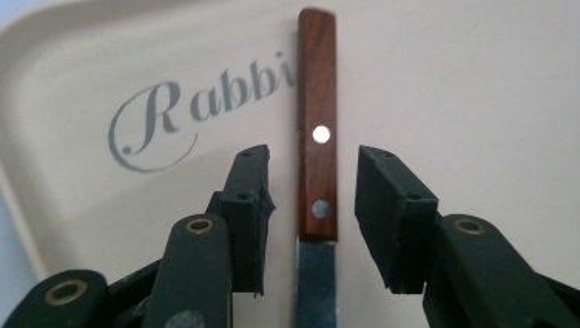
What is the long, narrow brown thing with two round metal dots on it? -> It is the wooden handle of a utensil that looks like a knife or spatula.
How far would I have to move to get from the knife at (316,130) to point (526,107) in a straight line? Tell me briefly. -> I get 12.7 cm.
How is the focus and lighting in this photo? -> Slightly soft focus, with dim, even lighting.
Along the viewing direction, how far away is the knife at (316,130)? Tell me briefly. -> About 11.9 cm from the camera.
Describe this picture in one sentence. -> Two dark gripper fingers are on either side of a wooden-handled utensil with a metal blade, which lies on a pale tray with grey lettering.
